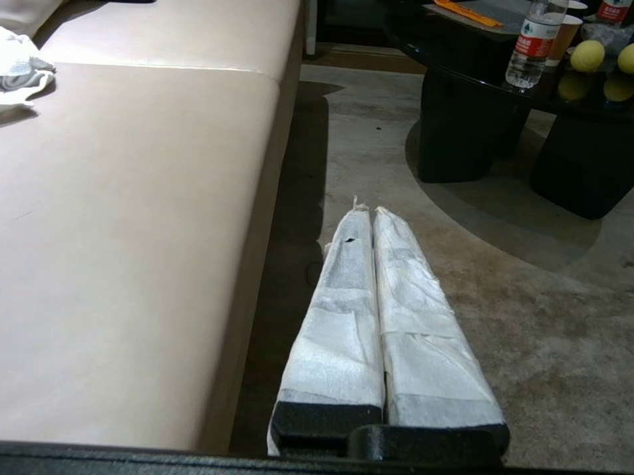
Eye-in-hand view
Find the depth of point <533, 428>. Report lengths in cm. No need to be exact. 77 cm.
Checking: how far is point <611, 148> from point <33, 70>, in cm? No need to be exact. 131 cm.
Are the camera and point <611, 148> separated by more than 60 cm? Yes.
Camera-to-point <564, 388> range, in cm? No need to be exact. 84 cm.
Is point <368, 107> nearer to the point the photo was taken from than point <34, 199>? No.
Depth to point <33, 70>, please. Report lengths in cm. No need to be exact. 70 cm.
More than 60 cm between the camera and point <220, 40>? Yes.
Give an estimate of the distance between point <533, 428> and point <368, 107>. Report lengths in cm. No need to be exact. 132 cm.
